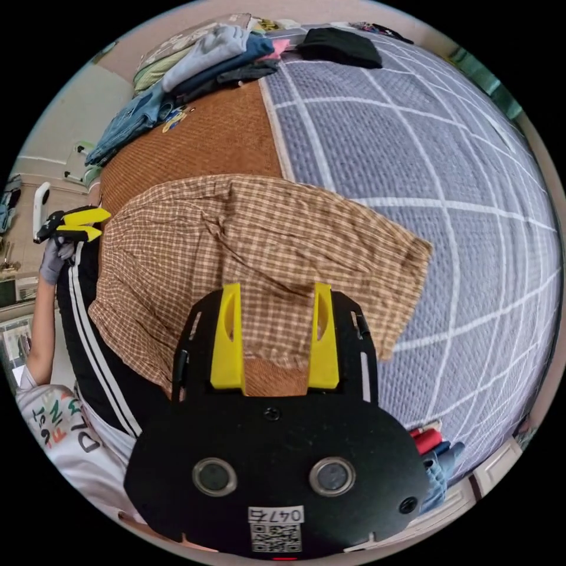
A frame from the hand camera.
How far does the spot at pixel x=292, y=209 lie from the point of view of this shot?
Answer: Around 179 mm.
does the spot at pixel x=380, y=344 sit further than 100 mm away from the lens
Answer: Yes.
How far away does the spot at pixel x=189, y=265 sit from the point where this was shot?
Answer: Around 207 mm.
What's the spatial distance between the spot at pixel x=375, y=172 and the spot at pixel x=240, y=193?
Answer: Around 171 mm.
